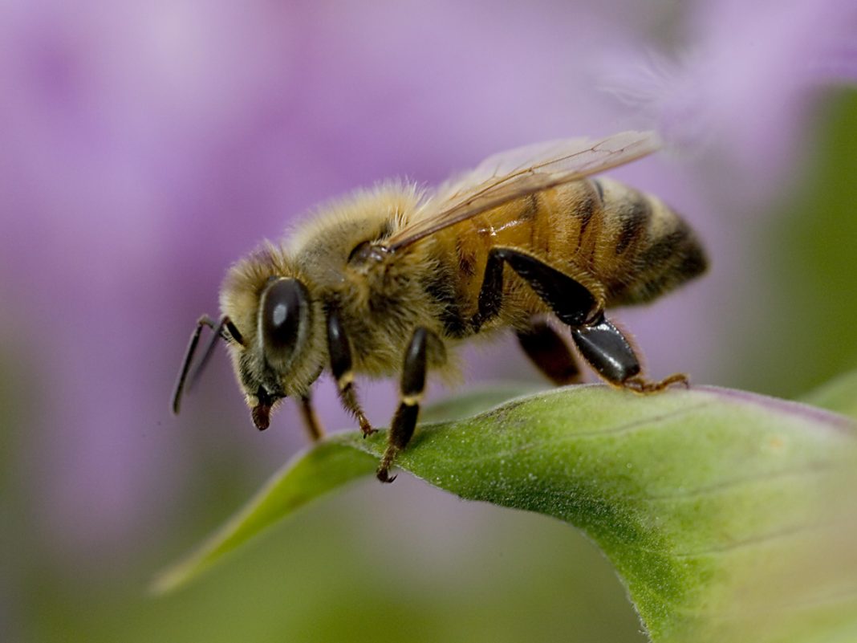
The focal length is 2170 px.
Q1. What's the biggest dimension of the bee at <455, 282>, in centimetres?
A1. 1.3

